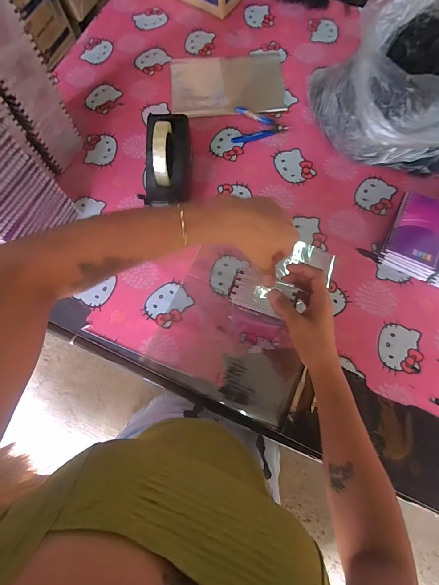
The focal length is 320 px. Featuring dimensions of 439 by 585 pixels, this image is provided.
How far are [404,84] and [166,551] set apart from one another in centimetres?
60.8

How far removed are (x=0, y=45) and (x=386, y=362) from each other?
0.779 meters

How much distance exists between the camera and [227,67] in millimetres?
874

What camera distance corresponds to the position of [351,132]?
0.554 metres

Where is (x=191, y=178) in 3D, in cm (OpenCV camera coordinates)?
(-5.6, -22.6, 62.6)

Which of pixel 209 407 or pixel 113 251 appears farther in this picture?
pixel 209 407

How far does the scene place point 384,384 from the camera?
52.6 centimetres

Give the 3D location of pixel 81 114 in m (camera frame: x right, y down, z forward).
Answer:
(-0.316, -0.406, 0.720)

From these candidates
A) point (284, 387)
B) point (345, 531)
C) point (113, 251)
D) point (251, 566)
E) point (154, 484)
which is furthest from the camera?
point (284, 387)

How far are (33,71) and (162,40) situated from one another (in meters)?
0.409

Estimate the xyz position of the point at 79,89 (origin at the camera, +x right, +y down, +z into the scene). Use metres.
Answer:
(-0.326, -0.472, 0.734)

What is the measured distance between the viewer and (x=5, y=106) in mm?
509

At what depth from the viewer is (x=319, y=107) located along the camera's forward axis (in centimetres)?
64.3

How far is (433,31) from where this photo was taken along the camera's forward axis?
48.9 cm

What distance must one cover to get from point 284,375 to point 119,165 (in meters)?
0.545

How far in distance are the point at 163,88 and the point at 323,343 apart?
0.702 meters

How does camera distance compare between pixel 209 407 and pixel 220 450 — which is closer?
pixel 220 450

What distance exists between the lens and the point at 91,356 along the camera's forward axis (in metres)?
1.473

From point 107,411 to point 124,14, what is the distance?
140.1 centimetres

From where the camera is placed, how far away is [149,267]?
603 millimetres

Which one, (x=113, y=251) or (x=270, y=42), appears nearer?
(x=113, y=251)

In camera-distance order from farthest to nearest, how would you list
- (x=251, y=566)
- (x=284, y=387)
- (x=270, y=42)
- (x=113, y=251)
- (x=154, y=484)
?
1. (x=270, y=42)
2. (x=284, y=387)
3. (x=113, y=251)
4. (x=154, y=484)
5. (x=251, y=566)

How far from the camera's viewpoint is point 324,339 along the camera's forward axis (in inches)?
15.53
